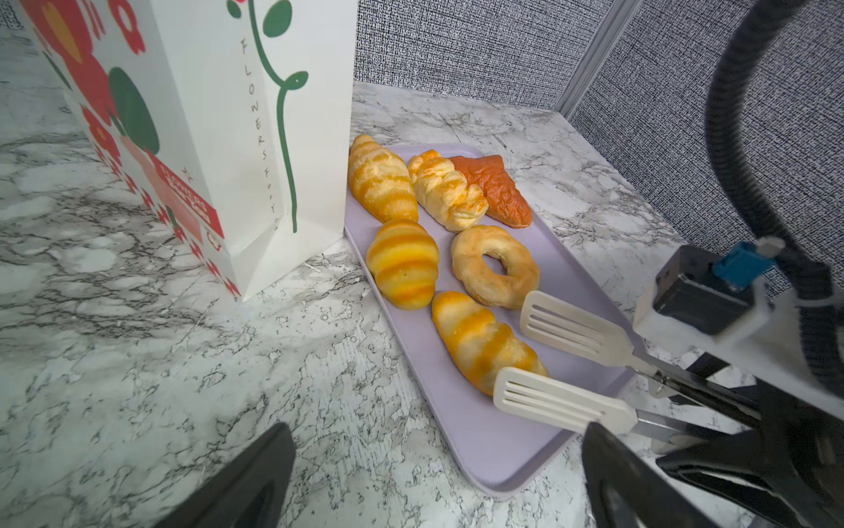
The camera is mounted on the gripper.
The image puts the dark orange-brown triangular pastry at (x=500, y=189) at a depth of 38.1 cm.
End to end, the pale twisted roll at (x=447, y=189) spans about 10.9 cm.
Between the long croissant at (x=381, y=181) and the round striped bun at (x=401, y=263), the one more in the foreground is the round striped bun.
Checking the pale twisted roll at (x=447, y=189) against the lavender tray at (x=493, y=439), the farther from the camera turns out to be the pale twisted roll.
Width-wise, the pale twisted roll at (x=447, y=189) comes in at 6.0 cm.
